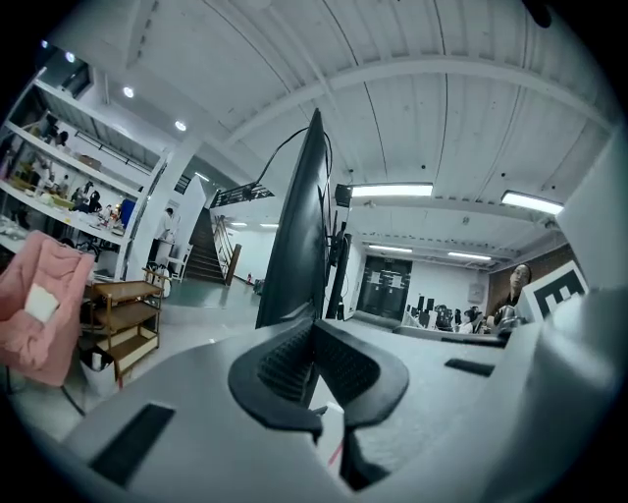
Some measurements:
At what distance from the camera does point (287,148) appear, in m? No need to be exact.
2.0
I want to know how far point (212,288) is from point (234,132). (Unit: m) No need to be exact.
3.4
From the camera, how far is point (234,132), in m? No need to be exact.
1.6
Which one's further back, point (343,117) or point (225,318)?
point (225,318)
Okay, point (428,183) versus point (212,288): which one's closer to the camera?
point (428,183)
